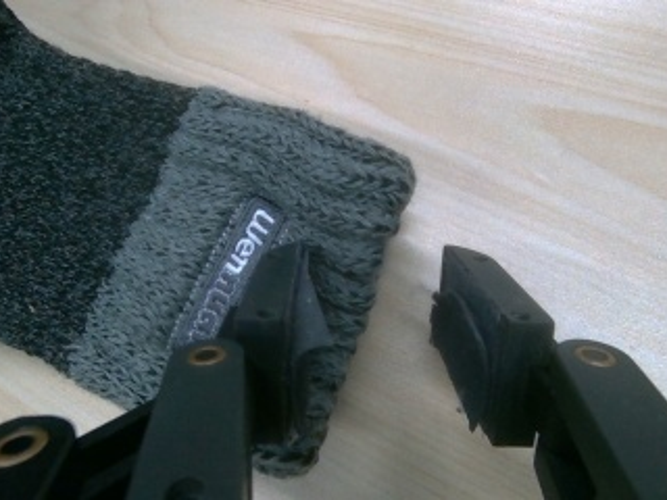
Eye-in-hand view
Is the spot at [561, 163] in excess of 20 cm from the lens? (Y/N)
N

Is the spot at [611, 446] in excess of 3 cm from the lens? (Y/N)
Y

Is the spot at [174, 134] in excess of 5.3 cm from the lens? (Y/N)
Y

Is the spot at [417, 80] in excess of 21 cm from the lens? (Y/N)
N

Is the spot at [378, 215] in excess of 20 cm from the lens? (Y/N)
N

Is the spot at [461, 378] in excess of 14 cm from the lens? (Y/N)
N

